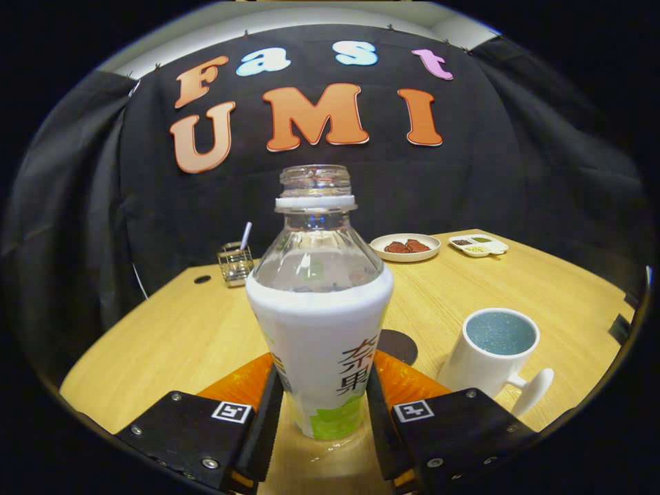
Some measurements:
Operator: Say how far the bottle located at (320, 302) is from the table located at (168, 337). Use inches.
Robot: about 14 inches
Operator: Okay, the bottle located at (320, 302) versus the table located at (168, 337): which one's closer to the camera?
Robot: the bottle
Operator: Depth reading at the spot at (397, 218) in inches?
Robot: about 29 inches
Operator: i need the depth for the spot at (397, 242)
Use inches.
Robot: about 24 inches
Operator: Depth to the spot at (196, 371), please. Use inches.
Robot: about 8 inches
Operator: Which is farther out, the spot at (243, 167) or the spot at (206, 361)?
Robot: the spot at (243, 167)
